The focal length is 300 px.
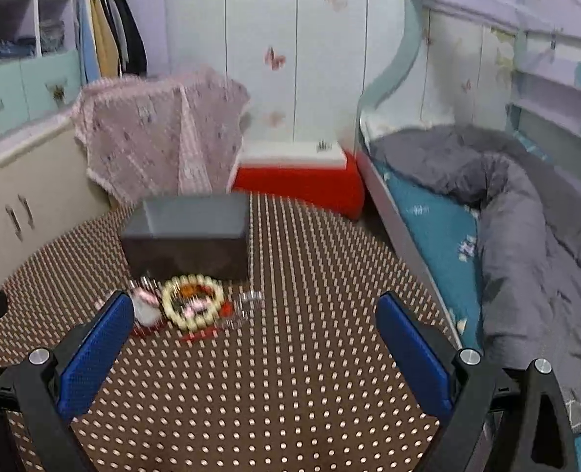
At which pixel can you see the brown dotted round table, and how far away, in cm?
[279, 404], 22.1 cm

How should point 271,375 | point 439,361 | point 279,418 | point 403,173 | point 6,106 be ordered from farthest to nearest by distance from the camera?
point 403,173
point 6,106
point 271,375
point 279,418
point 439,361

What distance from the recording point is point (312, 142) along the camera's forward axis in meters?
1.717

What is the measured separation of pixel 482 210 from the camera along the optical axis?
96.0 cm

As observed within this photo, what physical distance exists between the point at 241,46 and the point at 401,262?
5.059 ft

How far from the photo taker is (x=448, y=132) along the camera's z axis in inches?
53.17

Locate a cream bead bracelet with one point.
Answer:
(192, 301)

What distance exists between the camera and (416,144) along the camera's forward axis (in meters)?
1.331

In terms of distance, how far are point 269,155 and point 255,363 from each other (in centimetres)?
137.6

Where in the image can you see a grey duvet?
(523, 233)

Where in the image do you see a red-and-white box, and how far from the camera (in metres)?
[298,174], 1.496 metres

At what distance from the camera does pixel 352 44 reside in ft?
4.625

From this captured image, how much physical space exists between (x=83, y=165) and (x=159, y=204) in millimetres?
928

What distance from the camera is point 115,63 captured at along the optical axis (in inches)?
41.46

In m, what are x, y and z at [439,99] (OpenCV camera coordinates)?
(0.941, -0.803, 1.560)

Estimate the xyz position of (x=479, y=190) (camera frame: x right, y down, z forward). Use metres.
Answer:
(0.725, -0.152, 0.981)

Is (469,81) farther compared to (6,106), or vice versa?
(469,81)

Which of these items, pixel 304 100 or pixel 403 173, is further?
pixel 304 100

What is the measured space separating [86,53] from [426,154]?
1587 millimetres

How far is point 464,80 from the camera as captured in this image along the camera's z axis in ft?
4.851

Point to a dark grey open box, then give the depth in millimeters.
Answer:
(188,240), 297 millimeters

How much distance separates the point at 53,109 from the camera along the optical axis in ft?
2.675
